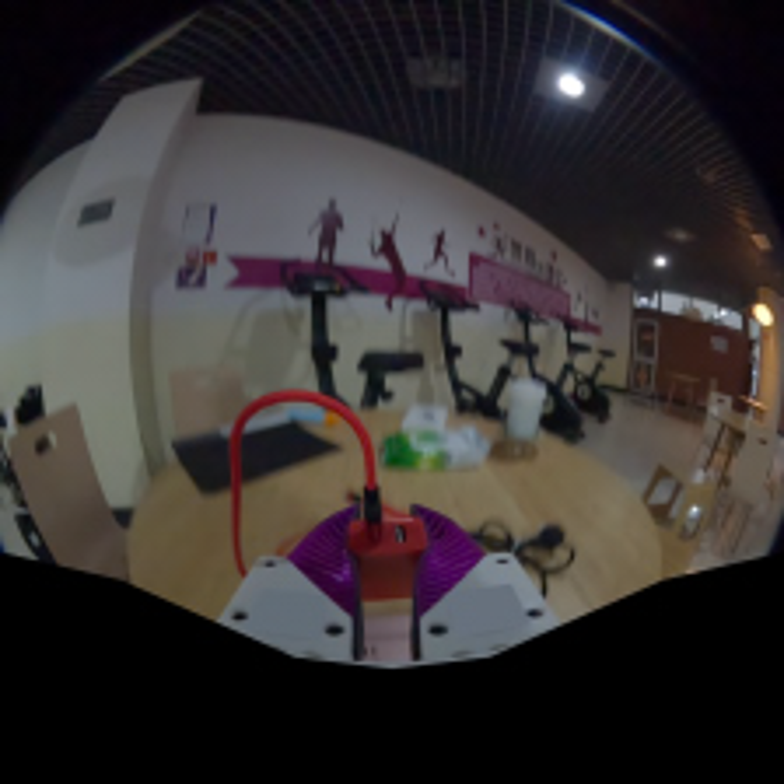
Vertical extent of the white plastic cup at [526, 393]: 157 millimetres
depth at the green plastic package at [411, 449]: 574 millimetres
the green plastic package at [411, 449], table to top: 43 millimetres
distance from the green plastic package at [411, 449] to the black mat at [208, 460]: 392 millimetres
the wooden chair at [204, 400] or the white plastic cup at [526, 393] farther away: the wooden chair
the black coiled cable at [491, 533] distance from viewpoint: 366 millimetres
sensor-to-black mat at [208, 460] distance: 492 millimetres
